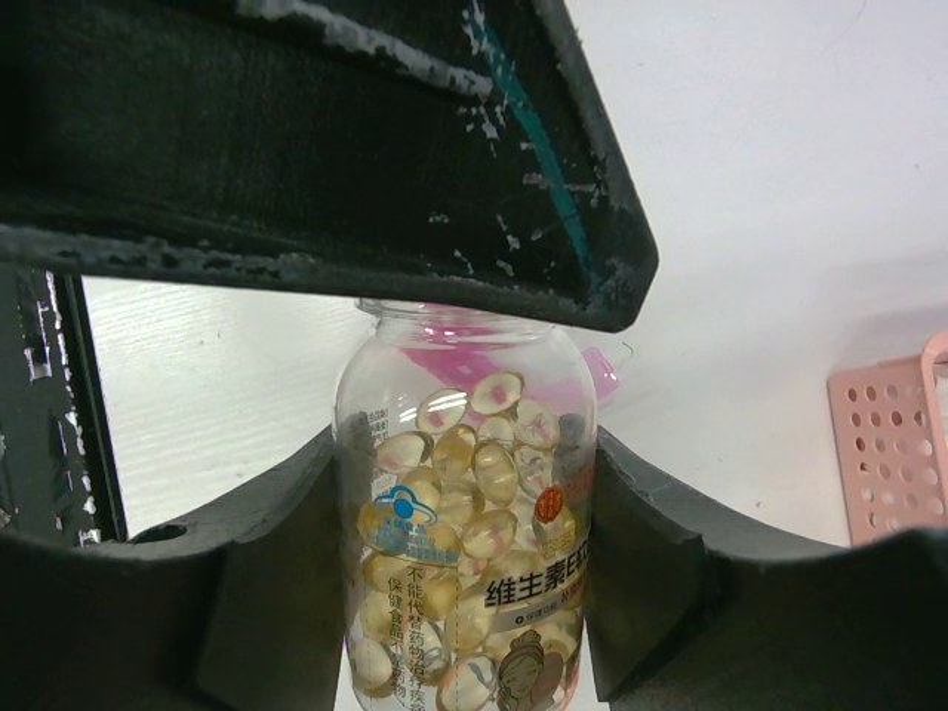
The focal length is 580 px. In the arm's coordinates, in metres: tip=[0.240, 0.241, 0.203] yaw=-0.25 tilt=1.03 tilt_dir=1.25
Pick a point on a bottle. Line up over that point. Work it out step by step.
Bottle: pixel (465, 414)
Where the gripper would land: (466, 422)
Error right in the picture ≈ -0.006 m
Error up in the picture ≈ -0.001 m
Picture right, in the arm's axes = (cos(yaw), sin(yaw)) = (cos(-0.25), sin(-0.25)) = (0.969, -0.247)
Picture up, in the arm's axes = (-sin(yaw), cos(yaw)) = (0.247, 0.969)
Move = error right × picture right + error up × picture up = -0.006 × (0.969, -0.247) + (-0.001) × (0.247, 0.969) = (-0.006, 0.001) m
Goal = tip + move = (0.240, 0.241) + (-0.006, 0.001) = (0.234, 0.242) m
Distance to move = √((-0.006)² + 0.001²) = 0.006 m
Lined up before moving (within 0.02 m)? 0.006 < 0.02, so yes
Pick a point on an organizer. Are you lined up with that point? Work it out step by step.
Organizer: pixel (886, 414)
Where the gripper would land: (466, 422)
Error right in the picture ≈ 0.253 m
Error up in the picture ≈ 0.009 m
Picture right, in the arm's axes = (cos(yaw), sin(yaw)) = (cos(-0.25), sin(-0.25)) = (0.969, -0.247)
Picture up, in the arm's axes = (-sin(yaw), cos(yaw)) = (0.247, 0.969)
Move = error right × picture right + error up × picture up = 0.253 × (0.969, -0.247) + 0.009 × (0.247, 0.969) = (0.247, -0.054) m
Goal = tip + move = (0.240, 0.241) + (0.247, -0.054) = (0.487, 0.187) m
Distance to move = √(0.247² + (-0.054)²) = 0.253 m
Lined up (within 0.02 m)? 0.253 ≥ 0.02, so no
